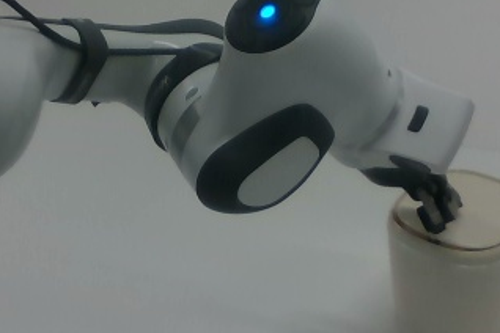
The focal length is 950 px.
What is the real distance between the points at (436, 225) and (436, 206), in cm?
1.6
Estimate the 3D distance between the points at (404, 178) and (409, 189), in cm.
2.0
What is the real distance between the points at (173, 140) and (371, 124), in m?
0.15
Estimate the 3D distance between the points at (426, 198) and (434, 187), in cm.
1.2
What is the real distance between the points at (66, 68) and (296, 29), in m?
0.17
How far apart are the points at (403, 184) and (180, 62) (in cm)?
22.4
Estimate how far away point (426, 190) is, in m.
0.83
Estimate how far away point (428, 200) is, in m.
0.83
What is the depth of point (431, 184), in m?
0.83
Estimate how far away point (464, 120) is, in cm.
72.7
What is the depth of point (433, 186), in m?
0.83
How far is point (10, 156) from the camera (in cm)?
58.8
